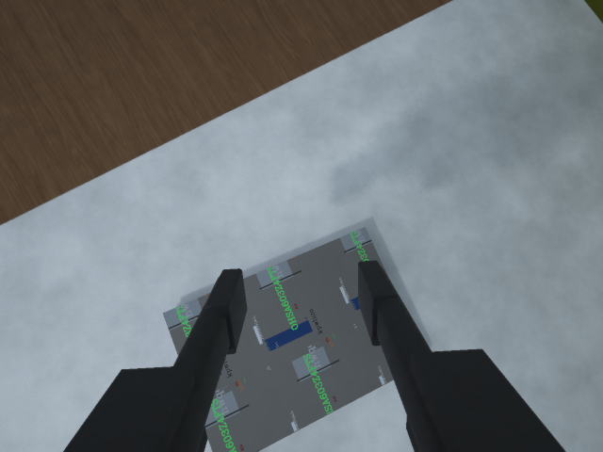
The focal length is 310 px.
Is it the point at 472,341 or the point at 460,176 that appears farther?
the point at 460,176

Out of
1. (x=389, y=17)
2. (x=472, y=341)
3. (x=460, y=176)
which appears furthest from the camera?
(x=389, y=17)

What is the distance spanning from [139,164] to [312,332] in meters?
0.212

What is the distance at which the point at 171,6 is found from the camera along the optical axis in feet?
4.396

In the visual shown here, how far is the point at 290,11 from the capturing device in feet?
4.589

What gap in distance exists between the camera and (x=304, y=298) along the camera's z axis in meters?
0.258

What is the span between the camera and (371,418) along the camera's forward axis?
259 millimetres

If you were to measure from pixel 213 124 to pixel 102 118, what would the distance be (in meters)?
1.213

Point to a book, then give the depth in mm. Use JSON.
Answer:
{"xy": [292, 347], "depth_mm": 249}

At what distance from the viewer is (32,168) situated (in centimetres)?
115.7

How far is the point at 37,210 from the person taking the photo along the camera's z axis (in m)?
0.261

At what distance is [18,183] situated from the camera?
1.142 m

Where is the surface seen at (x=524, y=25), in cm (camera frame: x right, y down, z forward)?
(25.5, -22.9, 35.2)

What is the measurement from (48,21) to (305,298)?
67.52 inches

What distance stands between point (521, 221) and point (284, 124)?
0.835 feet

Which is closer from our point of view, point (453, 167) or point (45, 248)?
point (45, 248)

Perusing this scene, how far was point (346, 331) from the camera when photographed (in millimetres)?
256

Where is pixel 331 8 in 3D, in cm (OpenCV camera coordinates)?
(13.8, -100.7, 142.5)
